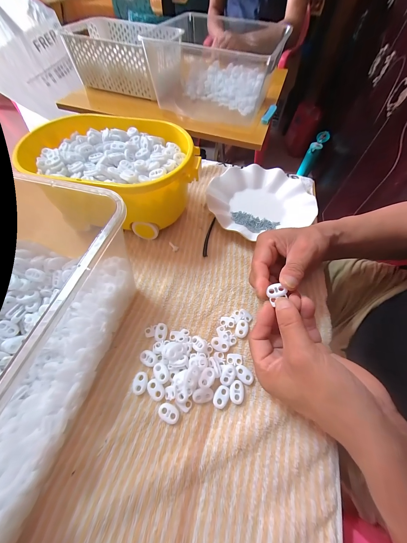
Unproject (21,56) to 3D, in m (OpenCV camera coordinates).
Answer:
(-0.698, -0.822, 0.760)

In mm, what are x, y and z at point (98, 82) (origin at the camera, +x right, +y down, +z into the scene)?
(-314, -568, 596)

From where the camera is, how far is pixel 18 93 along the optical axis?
0.81 m

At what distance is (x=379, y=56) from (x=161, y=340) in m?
1.28

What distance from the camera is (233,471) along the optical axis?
0.617ft

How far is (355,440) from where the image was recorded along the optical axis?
0.469 ft

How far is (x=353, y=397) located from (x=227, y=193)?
1.112ft

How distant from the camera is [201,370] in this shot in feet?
0.73

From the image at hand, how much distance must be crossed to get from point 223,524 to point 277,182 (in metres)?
0.47

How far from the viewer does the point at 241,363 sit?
234 millimetres

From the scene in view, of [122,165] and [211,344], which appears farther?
[122,165]

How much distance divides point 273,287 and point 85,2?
2.43 m

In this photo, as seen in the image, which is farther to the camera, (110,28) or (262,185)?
(110,28)

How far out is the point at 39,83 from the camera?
79.2cm

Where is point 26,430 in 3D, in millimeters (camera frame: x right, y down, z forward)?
(-156, 141, 176)

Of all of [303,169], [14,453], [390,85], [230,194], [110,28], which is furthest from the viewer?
[303,169]

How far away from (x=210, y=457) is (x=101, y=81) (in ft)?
2.94

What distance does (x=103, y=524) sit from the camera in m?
0.17

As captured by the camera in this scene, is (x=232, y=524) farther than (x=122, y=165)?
No

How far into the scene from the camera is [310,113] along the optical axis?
3.941 feet

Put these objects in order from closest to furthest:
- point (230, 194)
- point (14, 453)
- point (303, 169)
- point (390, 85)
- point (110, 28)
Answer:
point (14, 453), point (230, 194), point (110, 28), point (390, 85), point (303, 169)

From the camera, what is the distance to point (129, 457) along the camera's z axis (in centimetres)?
19.3

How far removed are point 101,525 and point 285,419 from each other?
0.19m
